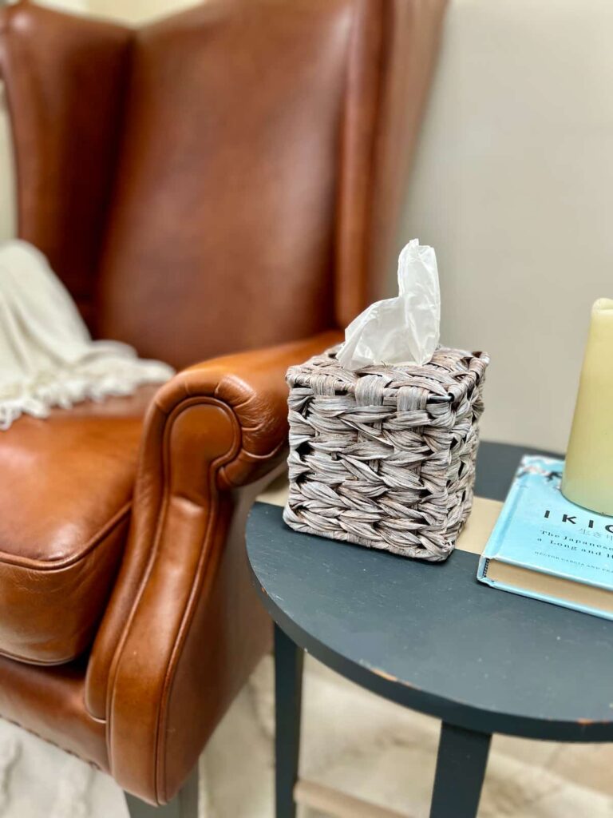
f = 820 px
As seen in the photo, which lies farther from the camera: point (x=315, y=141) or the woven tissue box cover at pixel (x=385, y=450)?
point (x=315, y=141)
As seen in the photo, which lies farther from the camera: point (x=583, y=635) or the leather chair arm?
leather chair arm
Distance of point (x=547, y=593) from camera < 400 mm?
Nope.
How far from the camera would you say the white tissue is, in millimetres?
661
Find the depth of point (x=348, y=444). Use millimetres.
653
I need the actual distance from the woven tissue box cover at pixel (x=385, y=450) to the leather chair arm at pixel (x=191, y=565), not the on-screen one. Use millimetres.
222
